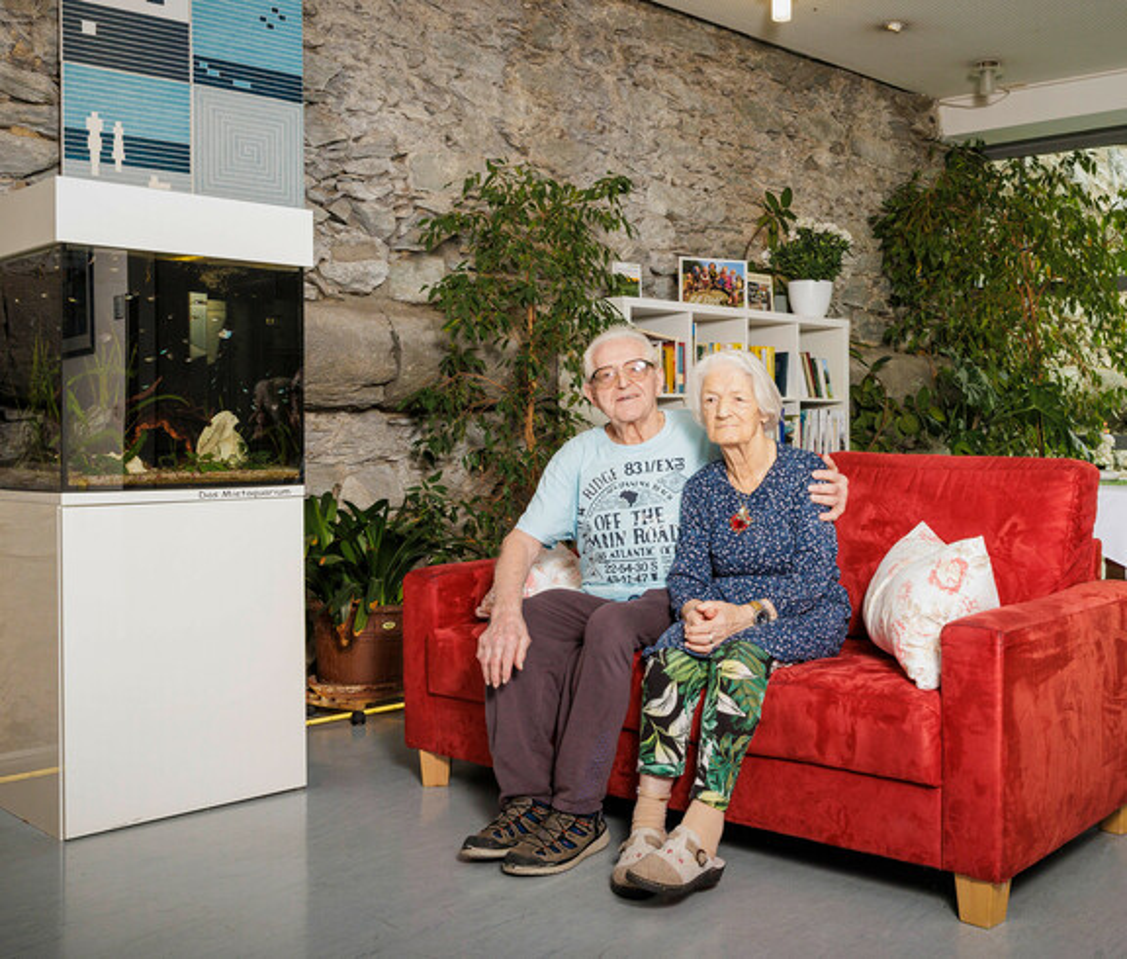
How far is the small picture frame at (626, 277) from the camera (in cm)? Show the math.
Opposite edges: (626, 262), (626, 296)
True size ≈ 13.4 cm
Size in pixels = 296 − 262 = 34 px
Focal length ≈ 1230 px
Depth = focal length × true size / size in pixels = 1230 × 13.4 / 34 = 484.8 cm
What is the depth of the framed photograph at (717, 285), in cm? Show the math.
Opposite edges: (678, 282), (746, 282)
True size ≈ 29.3 cm
Size in pixels = 746 − 678 = 68 px
Depth = focal length × true size / size in pixels = 1230 × 29.3 / 68 = 530.0 cm
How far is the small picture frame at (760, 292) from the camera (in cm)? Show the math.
Opposite edges: (759, 273), (760, 310)
True size ≈ 17.0 cm
Size in pixels = √((760 − 759)² + (310 − 273)²) = 37 px
Depth = focal length × true size / size in pixels = 1230 × 17.0 / 37 = 565.1 cm
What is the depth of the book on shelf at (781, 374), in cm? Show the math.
Opposite edges: (783, 351), (781, 396)
True size ≈ 19.8 cm
Size in pixels = √((783 − 781)² + (396 − 351)²) = 45 px
Depth = focal length × true size / size in pixels = 1230 × 19.8 / 45 = 541.2 cm
